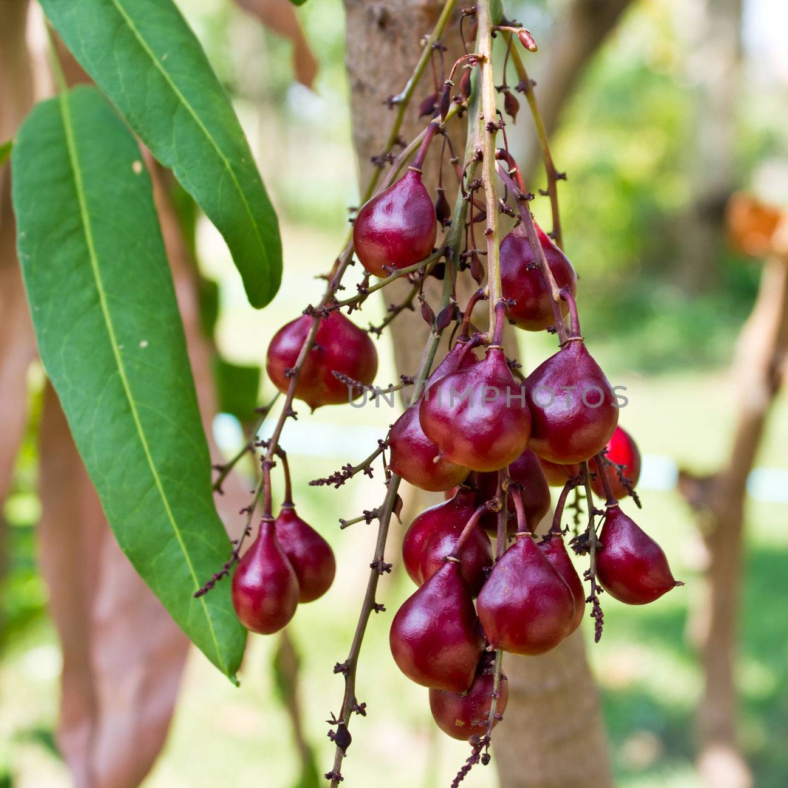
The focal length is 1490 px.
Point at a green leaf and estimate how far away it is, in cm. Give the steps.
Pixel: (119, 353)
Edges: (51, 101), (226, 674)
Apparent size = sqrt((226 - 51)**2 + (674 - 101)**2) = 599 px
Actual size ~ 14.4 cm
Distance from the camera = focal length * actual size / apparent size = 1490 * 14.4 / 599 = 35.8 cm
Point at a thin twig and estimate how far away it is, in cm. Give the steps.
Pixel: (542, 138)
Edges: (508, 33), (563, 247)
Apparent size = sqrt((563 - 508)**2 + (247 - 33)**2) = 221 px
Actual size ~ 5.0 cm
Distance from the camera = focal length * actual size / apparent size = 1490 * 5.0 / 221 = 33.7 cm
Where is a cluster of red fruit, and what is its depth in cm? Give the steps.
Pixel: (471, 475)
Edges: (416, 168), (486, 728)
Apparent size = sqrt((486 - 416)**2 + (728 - 168)**2) = 564 px
Actual size ~ 11.2 cm
Distance from the camera = focal length * actual size / apparent size = 1490 * 11.2 / 564 = 29.6 cm
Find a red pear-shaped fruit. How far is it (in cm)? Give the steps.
Pixel: (419, 444)
Edges: (415, 485), (460, 337)
Apparent size = sqrt((460 - 415)**2 + (485 - 337)**2) = 155 px
Actual size ~ 3.0 cm
Distance from the camera = focal length * actual size / apparent size = 1490 * 3.0 / 155 = 28.8 cm
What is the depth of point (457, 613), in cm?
29.0
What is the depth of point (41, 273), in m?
0.361
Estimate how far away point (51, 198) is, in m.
0.372
